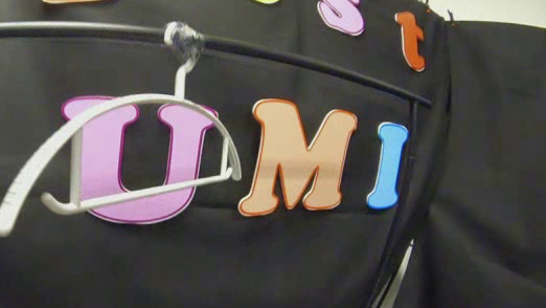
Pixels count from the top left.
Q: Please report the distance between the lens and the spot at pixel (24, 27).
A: 21.3 centimetres
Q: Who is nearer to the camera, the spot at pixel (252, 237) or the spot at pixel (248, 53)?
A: the spot at pixel (248, 53)
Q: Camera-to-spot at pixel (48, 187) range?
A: 52.6 centimetres
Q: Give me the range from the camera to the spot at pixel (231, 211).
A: 72.7 centimetres
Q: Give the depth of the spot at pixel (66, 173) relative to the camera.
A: 54.5 centimetres
